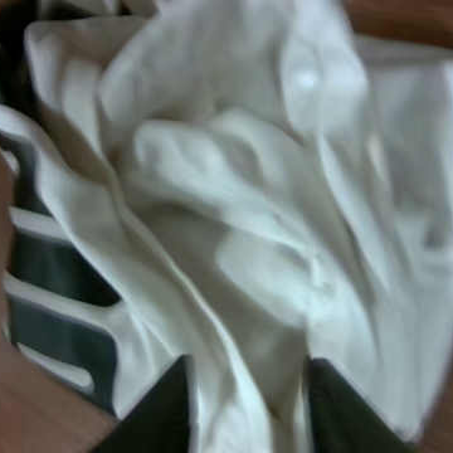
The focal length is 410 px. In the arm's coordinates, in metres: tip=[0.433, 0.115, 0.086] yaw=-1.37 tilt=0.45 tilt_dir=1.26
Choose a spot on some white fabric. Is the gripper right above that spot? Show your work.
White fabric: at (278, 159)
Spot straight below the gripper: (318, 296)
Offset right in the picture ≈ -0.016 m
Offset up in the picture ≈ 0.046 m
Picture right, in the arm's axes = (cos(yaw), sin(yaw)) = (cos(-1.37), sin(-1.37)) = (0.199, -0.980)
Picture up, in the arm's axes = (-sin(yaw), cos(yaw)) = (0.980, 0.199)
Move = offset right × picture right + offset up × picture up = -0.016 × (0.199, -0.980) + 0.046 × (0.980, 0.199) = (0.042, 0.025) m
Goal = tip + move = (0.433, 0.115) + (0.042, 0.025) = (0.475, 0.140) m
Distance to move = √(0.042² + 0.025²) = 0.049 m
Lined up (within 0.02 m)? 0.049 ≥ 0.02, so no
